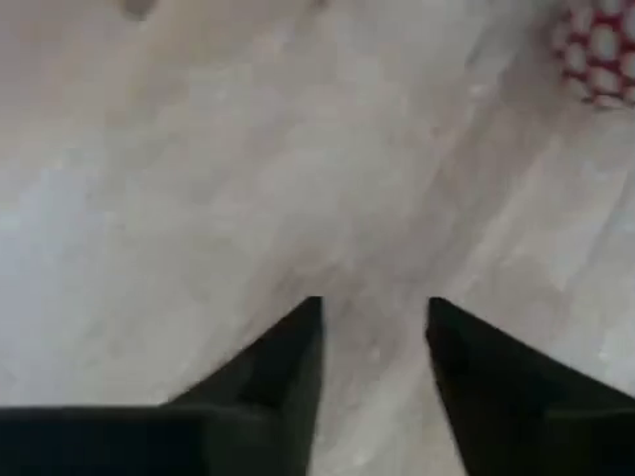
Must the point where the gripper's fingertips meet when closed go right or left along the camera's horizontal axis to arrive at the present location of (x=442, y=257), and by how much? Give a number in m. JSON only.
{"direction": "right", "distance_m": 0.039}

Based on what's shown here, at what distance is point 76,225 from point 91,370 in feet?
0.18

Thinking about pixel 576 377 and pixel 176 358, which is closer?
pixel 576 377

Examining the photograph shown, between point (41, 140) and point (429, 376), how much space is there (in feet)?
0.58

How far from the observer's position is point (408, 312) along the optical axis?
18.4 cm

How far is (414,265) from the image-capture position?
18.4 centimetres

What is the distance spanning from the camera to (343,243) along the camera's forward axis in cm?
17.8

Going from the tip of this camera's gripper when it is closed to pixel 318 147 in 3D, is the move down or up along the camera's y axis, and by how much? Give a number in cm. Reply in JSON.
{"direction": "up", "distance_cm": 5.7}

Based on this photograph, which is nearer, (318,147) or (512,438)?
(512,438)

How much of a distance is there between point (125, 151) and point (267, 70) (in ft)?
0.20

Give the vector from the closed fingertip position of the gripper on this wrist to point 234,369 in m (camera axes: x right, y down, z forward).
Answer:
(-0.029, 0.000, -0.041)

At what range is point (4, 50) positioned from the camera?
15.5cm

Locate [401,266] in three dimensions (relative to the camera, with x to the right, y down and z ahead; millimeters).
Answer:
(36, 12, 183)

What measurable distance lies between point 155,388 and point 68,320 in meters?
0.04

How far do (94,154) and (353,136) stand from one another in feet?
0.32

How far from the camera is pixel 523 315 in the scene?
0.20 metres

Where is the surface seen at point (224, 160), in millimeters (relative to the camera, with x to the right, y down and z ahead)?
(-36, -30, 169)

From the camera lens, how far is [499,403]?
0.221 feet

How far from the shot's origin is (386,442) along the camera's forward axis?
0.601 feet

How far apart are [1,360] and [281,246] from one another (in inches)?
4.18

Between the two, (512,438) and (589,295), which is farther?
(589,295)

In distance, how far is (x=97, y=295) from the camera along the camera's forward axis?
0.528 feet

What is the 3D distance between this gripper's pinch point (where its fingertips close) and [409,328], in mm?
82

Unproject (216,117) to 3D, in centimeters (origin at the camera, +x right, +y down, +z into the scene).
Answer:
(-3.9, -4.7, 16.8)

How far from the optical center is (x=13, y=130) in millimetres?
155
